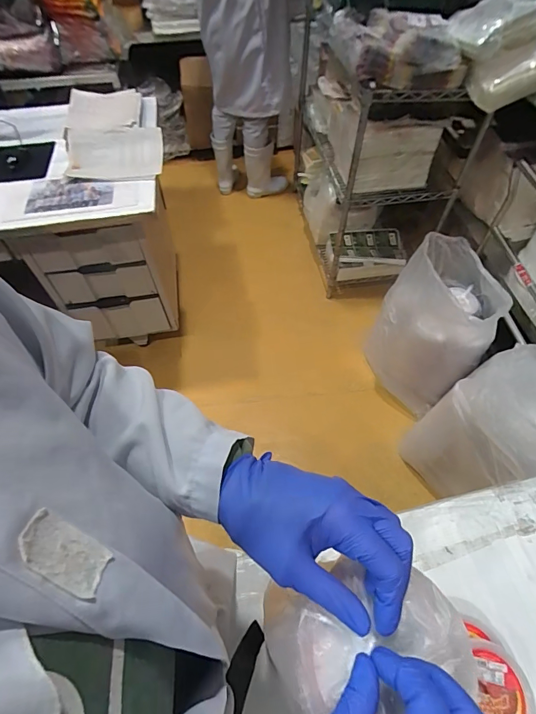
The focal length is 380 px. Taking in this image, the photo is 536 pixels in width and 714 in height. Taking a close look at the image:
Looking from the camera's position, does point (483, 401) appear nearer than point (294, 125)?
Yes

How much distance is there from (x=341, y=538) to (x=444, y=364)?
1208mm

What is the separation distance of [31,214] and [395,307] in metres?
1.133

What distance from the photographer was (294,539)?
260 mm

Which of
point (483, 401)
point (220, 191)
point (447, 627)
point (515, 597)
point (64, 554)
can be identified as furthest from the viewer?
point (220, 191)

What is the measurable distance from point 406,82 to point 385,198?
38.3cm

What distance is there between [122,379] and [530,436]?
0.917 metres

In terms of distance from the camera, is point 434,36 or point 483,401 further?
point 434,36

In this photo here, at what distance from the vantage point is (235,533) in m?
0.276

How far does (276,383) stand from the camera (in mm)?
1684

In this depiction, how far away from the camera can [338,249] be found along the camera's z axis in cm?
165.2

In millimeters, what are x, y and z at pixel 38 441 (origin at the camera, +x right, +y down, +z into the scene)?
(-110, 40, 184)

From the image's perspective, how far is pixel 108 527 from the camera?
189 mm

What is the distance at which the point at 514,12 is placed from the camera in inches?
38.20

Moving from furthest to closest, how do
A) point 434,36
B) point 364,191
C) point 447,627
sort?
point 364,191 → point 434,36 → point 447,627

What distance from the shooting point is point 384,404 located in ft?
4.925

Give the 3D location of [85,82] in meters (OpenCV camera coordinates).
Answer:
(-0.702, -1.054, 1.473)

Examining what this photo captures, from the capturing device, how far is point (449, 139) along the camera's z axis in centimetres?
150.5

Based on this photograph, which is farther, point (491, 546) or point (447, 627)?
point (491, 546)

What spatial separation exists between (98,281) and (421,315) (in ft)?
3.477

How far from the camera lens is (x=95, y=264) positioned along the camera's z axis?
1232 millimetres

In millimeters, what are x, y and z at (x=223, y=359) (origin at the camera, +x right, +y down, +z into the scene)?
(-204, 10, 1753)

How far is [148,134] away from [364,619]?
134.4cm
